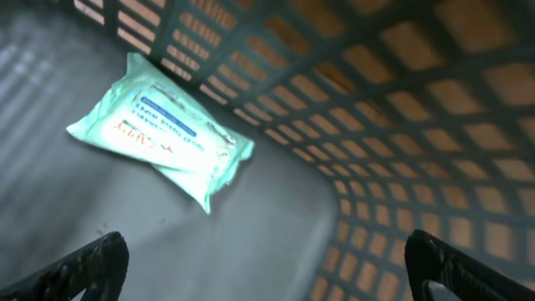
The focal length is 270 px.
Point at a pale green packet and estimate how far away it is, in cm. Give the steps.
Position in the image: (147, 122)
Endpoints: (105, 94), (223, 185)
Apparent size = √((223 - 105)² + (185 - 94)²) = 149 px
True size ≈ 11.4 cm
Distance = focal length × true size / apparent size = 270 × 11.4 / 149 = 20.7 cm
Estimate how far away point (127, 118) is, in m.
0.20
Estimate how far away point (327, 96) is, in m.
0.17
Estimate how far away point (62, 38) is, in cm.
20.6
